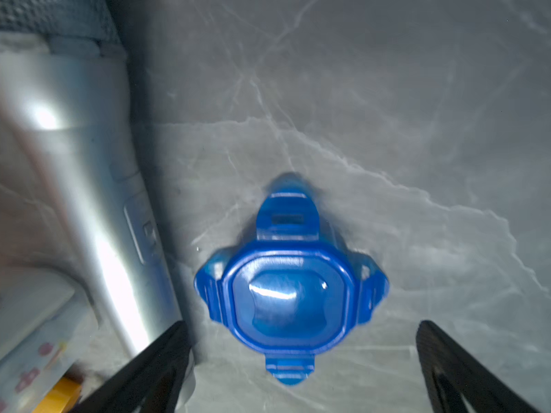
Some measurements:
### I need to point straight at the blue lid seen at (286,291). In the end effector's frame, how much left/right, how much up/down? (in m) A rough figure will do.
Shift 0.01 metres left and 0.02 metres down.

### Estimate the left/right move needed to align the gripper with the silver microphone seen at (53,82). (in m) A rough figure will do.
Should be 0.08 metres left.

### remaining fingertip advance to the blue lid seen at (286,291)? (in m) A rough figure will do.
0.04 metres ahead.

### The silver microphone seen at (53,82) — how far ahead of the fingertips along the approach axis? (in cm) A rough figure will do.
That'd be 2 centimetres.

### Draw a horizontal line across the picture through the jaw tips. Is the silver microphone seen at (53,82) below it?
No.

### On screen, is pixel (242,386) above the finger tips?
No.

